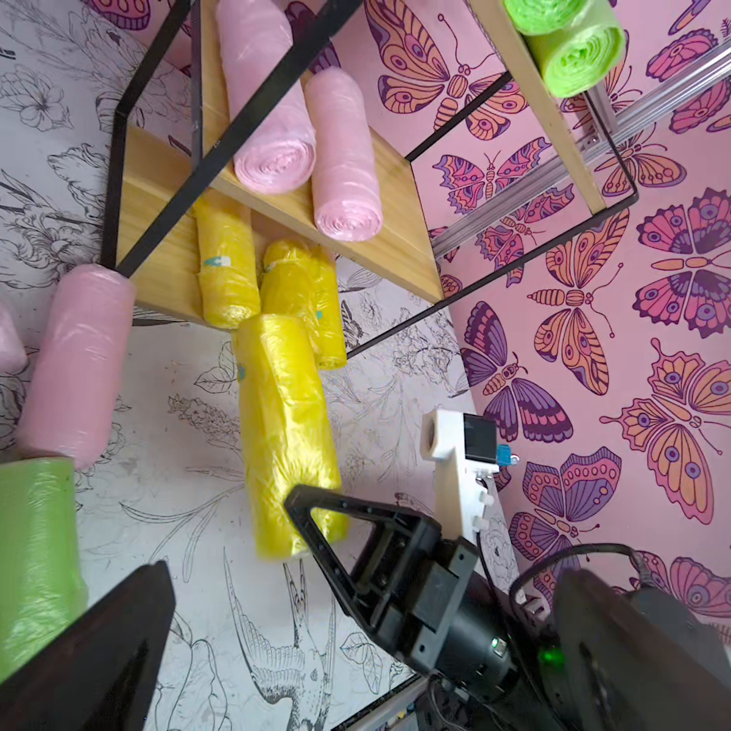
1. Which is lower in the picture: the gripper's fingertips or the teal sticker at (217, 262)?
The gripper's fingertips are lower in the picture.
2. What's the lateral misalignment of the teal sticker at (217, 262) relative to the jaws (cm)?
Around 14.7 centimeters left.
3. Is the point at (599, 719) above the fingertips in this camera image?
No.
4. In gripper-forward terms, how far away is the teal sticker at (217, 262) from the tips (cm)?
I'd say 33.8 centimeters.
